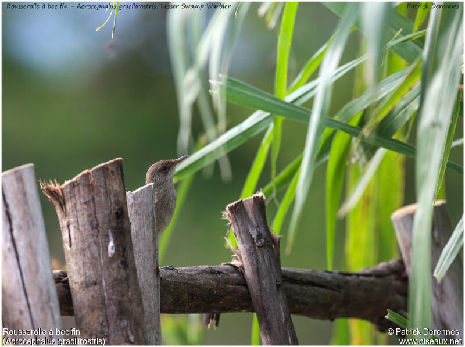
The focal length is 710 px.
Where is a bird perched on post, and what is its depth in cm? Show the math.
Position in the image: (163, 190)
Endpoints: (160, 233), (164, 160)
Span in pixels = sqrt((164 - 160)^2 + (233 - 160)^2) = 73 px
True span ≈ 7.8 cm
Distance = focal length * true span / span in pixels = 710 * 7.8 / 73 = 75.9 cm
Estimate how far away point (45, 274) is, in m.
0.514
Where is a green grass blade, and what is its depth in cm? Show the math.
Position in the image: (251, 120)
Endpoints: (176, 169), (411, 39)
Span in pixels = sqrt((411 - 176)^2 + (169 - 39)^2) = 269 px
True span ≈ 26.8 cm
Distance = focal length * true span / span in pixels = 710 * 26.8 / 269 = 70.7 cm
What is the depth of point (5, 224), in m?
0.513
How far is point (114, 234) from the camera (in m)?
0.530
